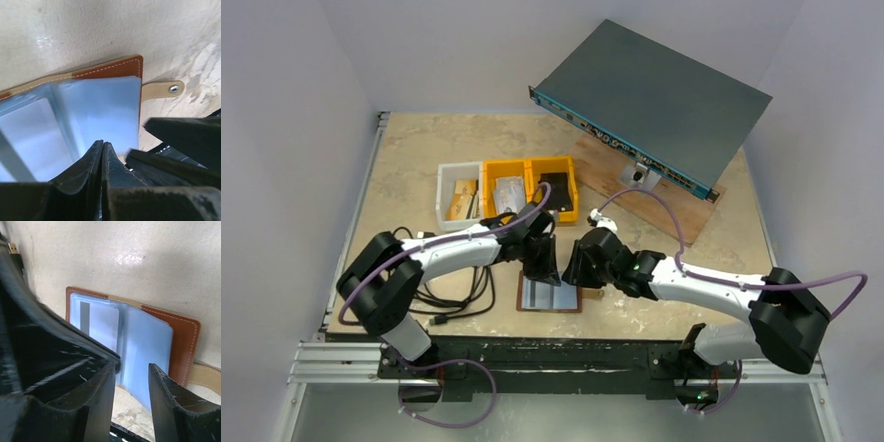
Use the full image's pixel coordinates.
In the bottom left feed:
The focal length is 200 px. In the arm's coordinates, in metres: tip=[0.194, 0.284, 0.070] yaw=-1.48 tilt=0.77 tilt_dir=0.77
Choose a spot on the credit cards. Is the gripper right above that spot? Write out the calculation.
Credit cards: at (99, 325)
Spot straight below the gripper: (155, 353)
Error right in the picture ≈ -0.066 m
Error up in the picture ≈ 0.019 m
Picture right, in the arm's axes = (cos(yaw), sin(yaw)) = (cos(-1.48), sin(-1.48)) = (0.091, -0.996)
Picture up, in the arm's axes = (-sin(yaw), cos(yaw)) = (0.996, 0.091)
Move = error right × picture right + error up × picture up = -0.066 × (0.091, -0.996) + 0.019 × (0.996, 0.091) = (0.013, 0.067) m
Goal = tip + move = (0.194, 0.284) + (0.013, 0.067) = (0.207, 0.351) m
Length of the move = √(0.013² + 0.067²) = 0.068 m
Lined up (within 0.02 m)? 0.068 ≥ 0.02, so no
